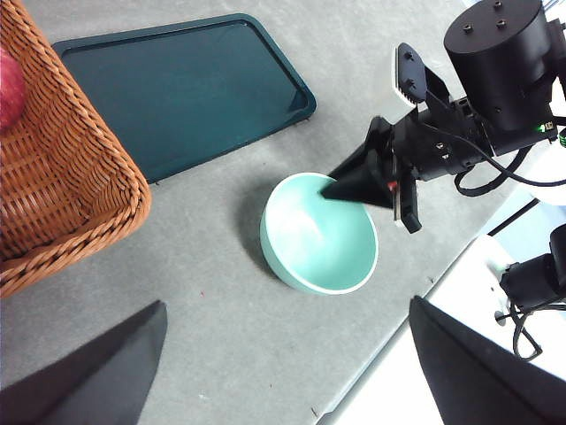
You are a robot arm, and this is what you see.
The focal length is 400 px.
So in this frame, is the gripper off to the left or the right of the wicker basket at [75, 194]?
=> right
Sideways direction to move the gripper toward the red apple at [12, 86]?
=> left
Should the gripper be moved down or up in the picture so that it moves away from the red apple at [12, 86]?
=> down
